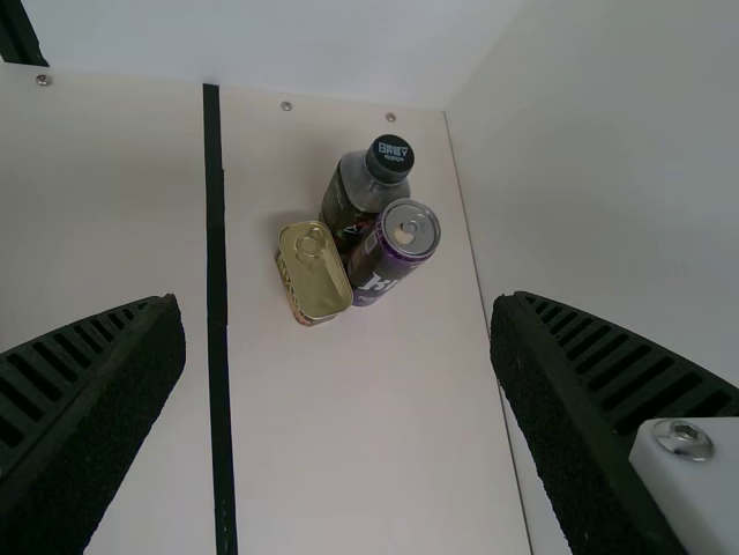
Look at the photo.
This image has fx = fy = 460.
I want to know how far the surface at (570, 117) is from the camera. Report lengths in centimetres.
43.1

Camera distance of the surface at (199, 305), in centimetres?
45.3

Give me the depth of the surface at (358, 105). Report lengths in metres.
0.601

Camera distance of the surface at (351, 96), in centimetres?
59.5

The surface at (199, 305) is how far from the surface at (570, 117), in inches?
16.0

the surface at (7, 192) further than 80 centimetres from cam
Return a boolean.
false

